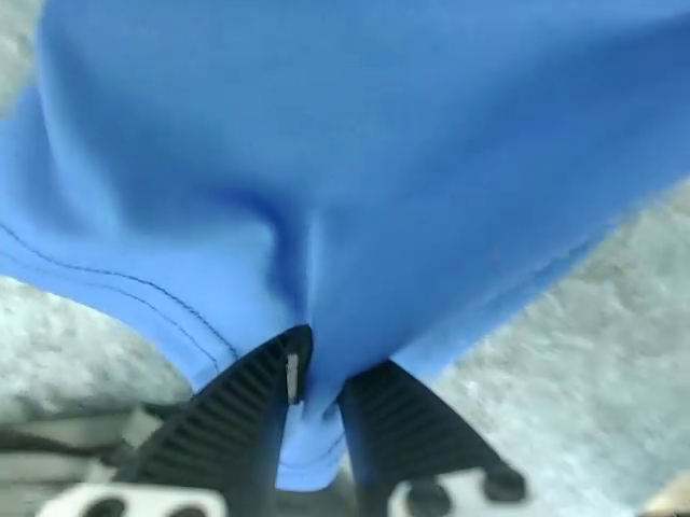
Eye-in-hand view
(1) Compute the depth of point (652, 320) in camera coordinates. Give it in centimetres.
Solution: 18.0
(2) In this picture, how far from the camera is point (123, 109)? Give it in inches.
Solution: 4.8
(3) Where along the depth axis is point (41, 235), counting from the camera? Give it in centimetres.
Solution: 13.3
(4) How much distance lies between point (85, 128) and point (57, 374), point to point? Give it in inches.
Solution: 3.7
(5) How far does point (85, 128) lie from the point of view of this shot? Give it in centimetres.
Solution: 12.2
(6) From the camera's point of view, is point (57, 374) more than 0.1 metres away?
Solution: Yes.
